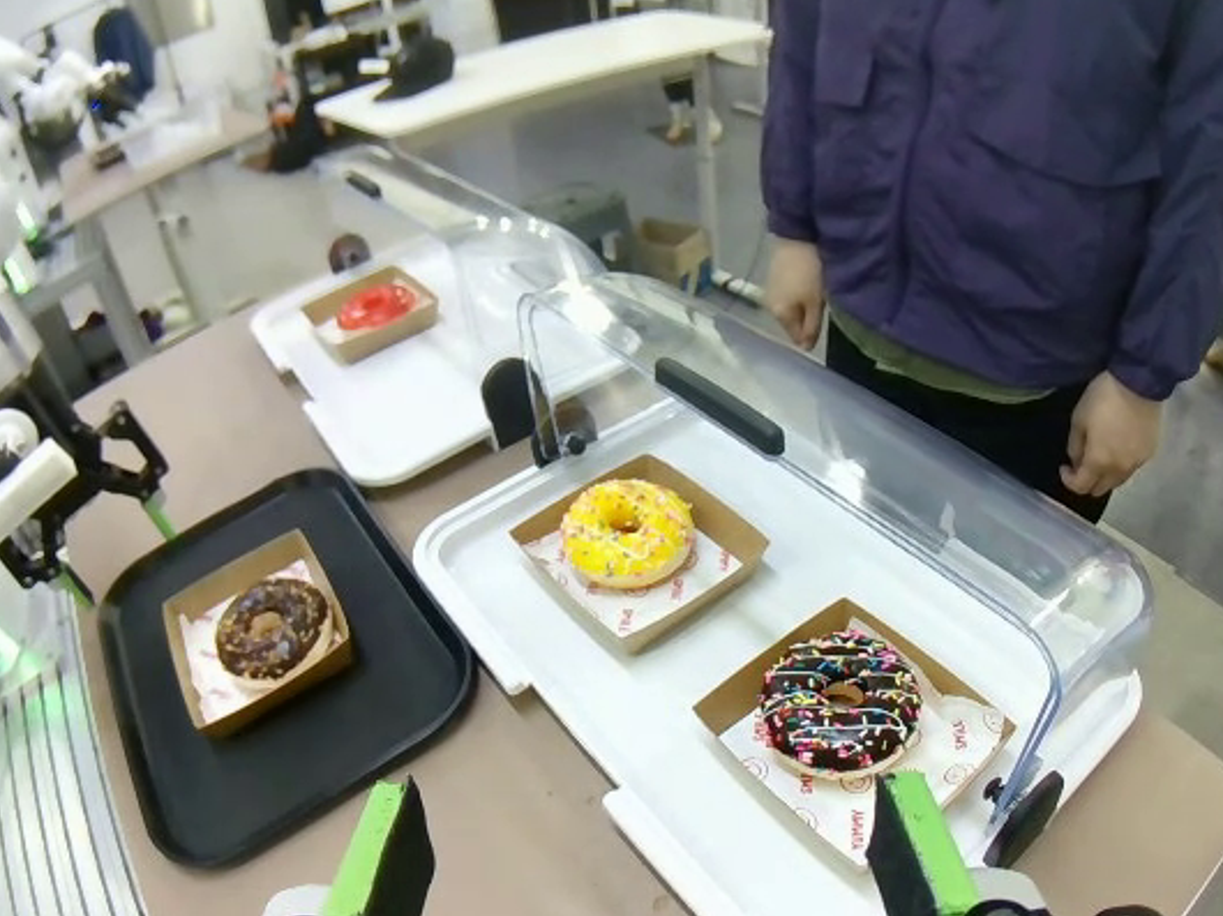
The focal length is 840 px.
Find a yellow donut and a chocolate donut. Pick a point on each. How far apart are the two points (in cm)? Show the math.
Yellow donut: at (626, 531), depth ≈ 59.7 cm
Chocolate donut: at (843, 700), depth ≈ 46.5 cm
Gap across the image ≈ 16.5 cm
Depth gap = 59.7 − 46.5 = 13.2 cm
Total distance = √(gap across the image² + depth gap²) = √(16.5² + 13.2²) = 21.1 cm
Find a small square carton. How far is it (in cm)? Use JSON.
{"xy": [282, 550], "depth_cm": 62.5}
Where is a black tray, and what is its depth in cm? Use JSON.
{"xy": [218, 801], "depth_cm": 47.7}
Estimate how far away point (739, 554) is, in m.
0.590
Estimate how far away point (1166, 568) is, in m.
1.706
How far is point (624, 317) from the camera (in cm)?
49.9
